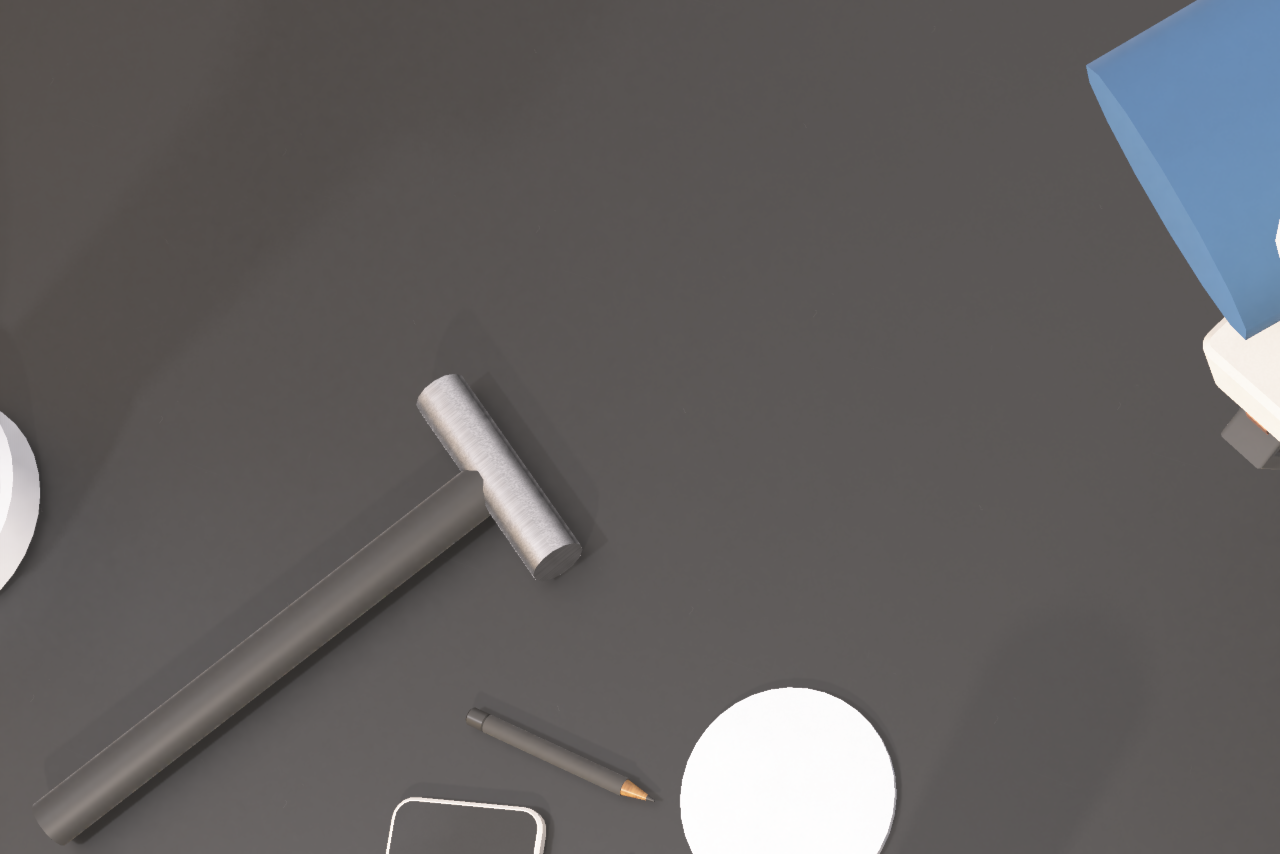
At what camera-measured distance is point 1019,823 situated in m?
1.21

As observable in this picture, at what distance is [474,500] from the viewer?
132.0 cm

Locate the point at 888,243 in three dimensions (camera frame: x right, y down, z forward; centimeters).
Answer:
(11.8, -8.7, 132.2)

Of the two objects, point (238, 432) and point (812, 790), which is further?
point (238, 432)

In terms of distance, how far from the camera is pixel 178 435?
1.41 m

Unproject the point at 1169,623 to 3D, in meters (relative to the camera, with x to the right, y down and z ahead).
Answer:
(0.232, 0.086, 1.222)

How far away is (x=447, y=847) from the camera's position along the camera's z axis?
1285 millimetres

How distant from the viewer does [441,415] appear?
1.34 m

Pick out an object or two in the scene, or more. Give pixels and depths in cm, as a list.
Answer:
- hammer (333, 604): 132.5 cm

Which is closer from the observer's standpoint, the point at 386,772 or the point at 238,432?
the point at 386,772

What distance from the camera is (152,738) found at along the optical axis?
4.367 ft

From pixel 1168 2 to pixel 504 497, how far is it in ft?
1.28

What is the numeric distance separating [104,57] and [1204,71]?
826 millimetres

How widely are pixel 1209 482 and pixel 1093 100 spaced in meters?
0.20

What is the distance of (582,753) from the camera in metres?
1.29

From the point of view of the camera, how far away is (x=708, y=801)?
1.26 m

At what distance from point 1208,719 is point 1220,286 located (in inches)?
16.04

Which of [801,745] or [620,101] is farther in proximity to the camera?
[620,101]
